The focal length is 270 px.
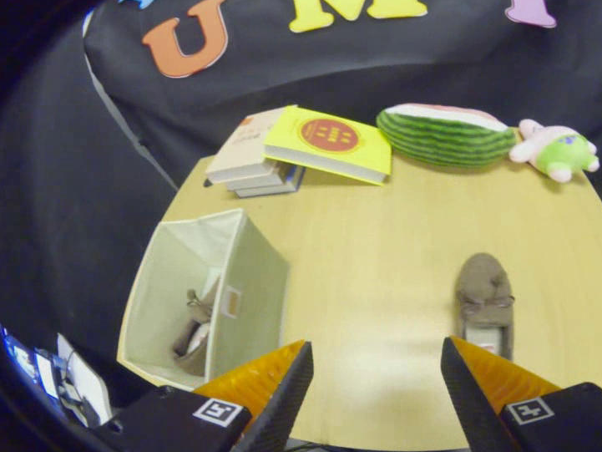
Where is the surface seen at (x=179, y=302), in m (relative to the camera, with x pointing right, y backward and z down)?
(-0.235, -0.443, 0.151)

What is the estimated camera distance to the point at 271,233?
1.810 ft

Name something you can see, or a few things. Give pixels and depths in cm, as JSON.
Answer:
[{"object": "wooden table", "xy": [376, 265], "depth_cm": 41.7}, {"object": "green plush toy", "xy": [558, 151], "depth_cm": 31.0}, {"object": "yellow book", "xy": [331, 143], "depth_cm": 53.4}, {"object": "open fabric storage box", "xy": [250, 274], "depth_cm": 35.3}, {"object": "watermelon plush", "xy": [445, 136], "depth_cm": 41.9}]

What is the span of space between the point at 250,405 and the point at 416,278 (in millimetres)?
355

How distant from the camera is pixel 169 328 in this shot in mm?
397

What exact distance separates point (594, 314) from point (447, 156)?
17.12 inches

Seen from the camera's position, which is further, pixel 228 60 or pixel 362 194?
pixel 228 60

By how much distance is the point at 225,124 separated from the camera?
83.6 centimetres

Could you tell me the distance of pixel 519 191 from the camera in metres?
0.398

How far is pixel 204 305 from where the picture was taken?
17.48 inches

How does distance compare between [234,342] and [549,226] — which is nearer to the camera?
[234,342]

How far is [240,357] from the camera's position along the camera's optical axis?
28.8cm

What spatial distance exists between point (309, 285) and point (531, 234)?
0.403m

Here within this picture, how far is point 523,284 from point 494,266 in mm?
77

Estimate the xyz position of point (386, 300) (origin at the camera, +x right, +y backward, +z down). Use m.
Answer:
(0.121, -0.368, 0.126)

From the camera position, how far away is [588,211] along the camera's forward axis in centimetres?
30.0

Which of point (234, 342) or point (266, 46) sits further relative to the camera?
point (266, 46)

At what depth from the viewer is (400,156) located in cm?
57.7
